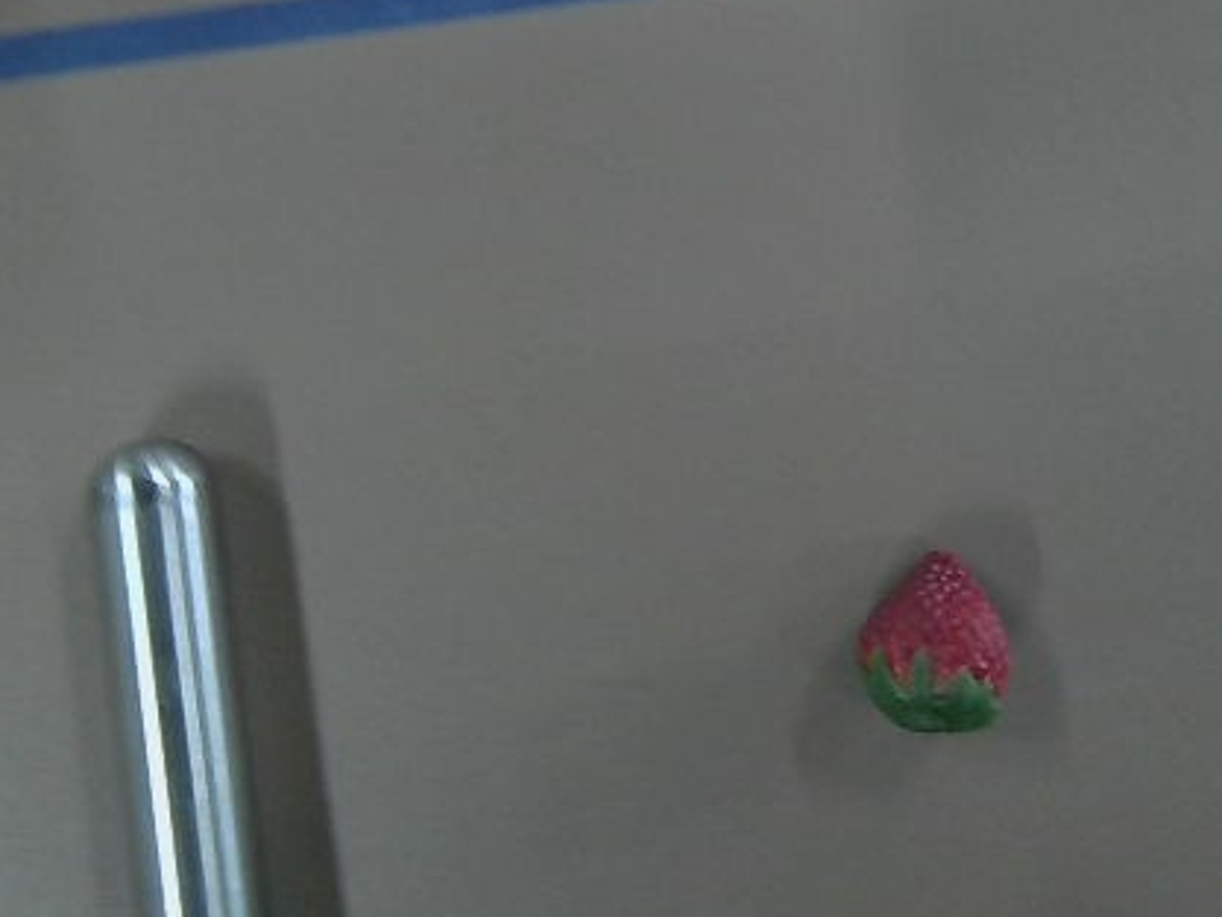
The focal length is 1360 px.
Quick check: width of the strawberry, in centimetres? Format: JSON
Answer:
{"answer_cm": 3}
How far is the strawberry from me, looking through this camera, in centimetres? Format: JSON
Answer:
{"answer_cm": 27}
